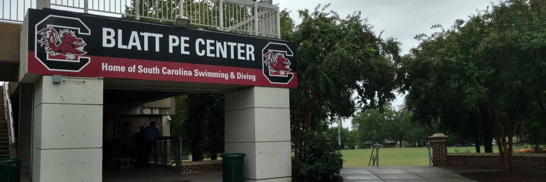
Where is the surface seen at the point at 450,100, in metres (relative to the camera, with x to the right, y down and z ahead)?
(5.42, 0.29, 13.40)

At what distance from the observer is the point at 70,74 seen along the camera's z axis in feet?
28.2

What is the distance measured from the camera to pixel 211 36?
34.9 feet

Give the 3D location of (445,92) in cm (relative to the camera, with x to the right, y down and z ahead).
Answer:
(504, 5, 1280)

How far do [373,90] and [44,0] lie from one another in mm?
9752

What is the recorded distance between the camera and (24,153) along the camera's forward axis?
14.0 meters

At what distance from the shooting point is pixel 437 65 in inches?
497

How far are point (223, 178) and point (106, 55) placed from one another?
155 inches

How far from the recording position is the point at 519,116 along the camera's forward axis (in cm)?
1464

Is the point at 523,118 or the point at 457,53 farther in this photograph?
the point at 523,118

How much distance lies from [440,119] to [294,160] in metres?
8.81

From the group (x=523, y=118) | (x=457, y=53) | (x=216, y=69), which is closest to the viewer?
(x=216, y=69)

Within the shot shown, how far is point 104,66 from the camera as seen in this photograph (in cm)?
903

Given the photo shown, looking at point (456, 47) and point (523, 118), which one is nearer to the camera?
point (456, 47)

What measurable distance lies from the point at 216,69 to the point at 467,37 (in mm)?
7778

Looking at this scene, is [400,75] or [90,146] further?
[400,75]

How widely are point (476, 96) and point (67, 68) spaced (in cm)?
999

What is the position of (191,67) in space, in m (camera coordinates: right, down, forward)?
(-1.90, -0.55, 10.16)

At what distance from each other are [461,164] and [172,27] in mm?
12515

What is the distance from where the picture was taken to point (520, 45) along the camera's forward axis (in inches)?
455

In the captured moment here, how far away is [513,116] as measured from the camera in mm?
14711

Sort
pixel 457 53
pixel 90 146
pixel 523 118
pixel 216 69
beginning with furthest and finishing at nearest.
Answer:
pixel 523 118, pixel 457 53, pixel 216 69, pixel 90 146

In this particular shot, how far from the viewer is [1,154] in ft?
46.9
